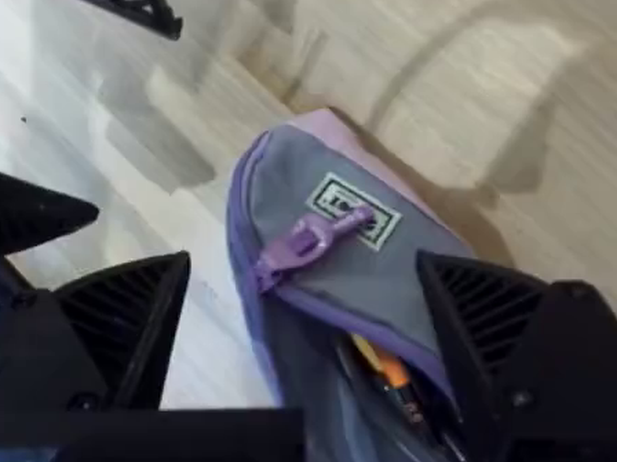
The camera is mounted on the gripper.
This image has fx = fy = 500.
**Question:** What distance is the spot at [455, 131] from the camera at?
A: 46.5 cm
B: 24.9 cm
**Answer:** B

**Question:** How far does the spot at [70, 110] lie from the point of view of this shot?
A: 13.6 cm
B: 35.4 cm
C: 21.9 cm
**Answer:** B

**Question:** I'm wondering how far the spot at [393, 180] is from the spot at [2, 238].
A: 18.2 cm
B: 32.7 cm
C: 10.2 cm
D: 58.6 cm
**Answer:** A

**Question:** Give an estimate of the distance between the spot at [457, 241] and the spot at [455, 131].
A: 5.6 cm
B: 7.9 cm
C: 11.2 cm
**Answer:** A

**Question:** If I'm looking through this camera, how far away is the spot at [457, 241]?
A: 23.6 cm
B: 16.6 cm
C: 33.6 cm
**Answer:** A

